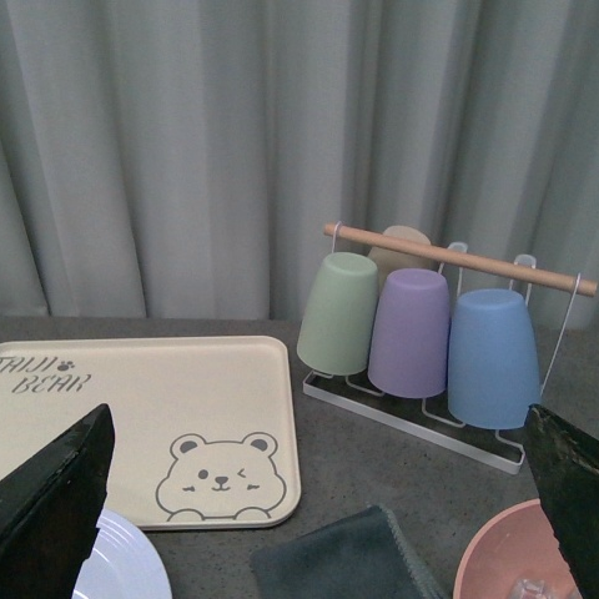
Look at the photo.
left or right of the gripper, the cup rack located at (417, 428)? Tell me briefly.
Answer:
Going by the photo, right.
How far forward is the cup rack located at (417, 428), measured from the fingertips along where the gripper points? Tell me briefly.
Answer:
Close to 0.298 m.
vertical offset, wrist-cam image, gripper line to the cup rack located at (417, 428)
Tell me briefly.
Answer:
I'd say 0.291 m down.
